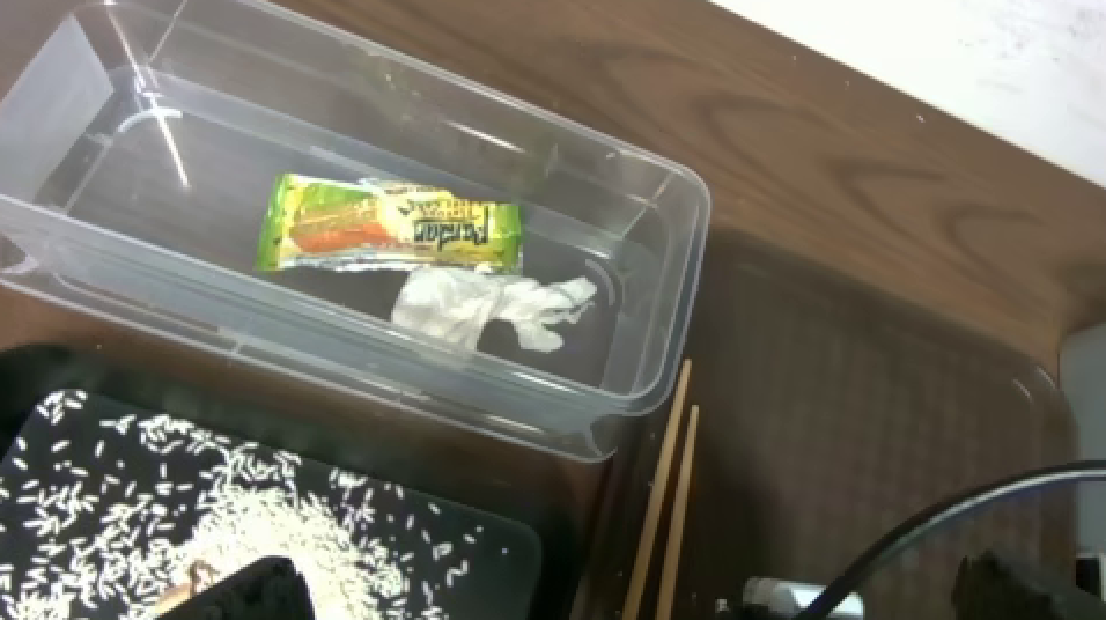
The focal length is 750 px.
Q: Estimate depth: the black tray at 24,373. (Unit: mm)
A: 344 mm.
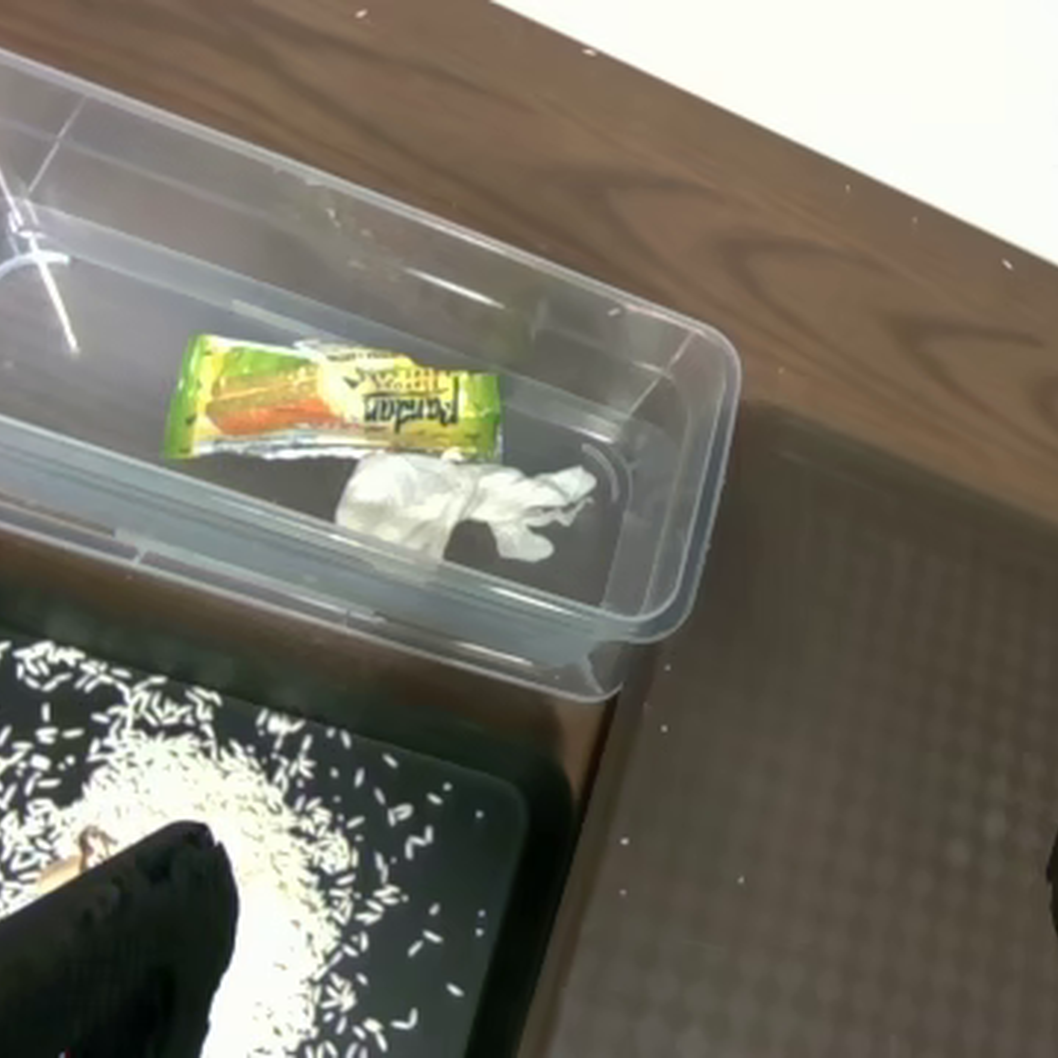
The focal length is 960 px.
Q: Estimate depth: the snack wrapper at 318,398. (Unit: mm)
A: 409 mm.
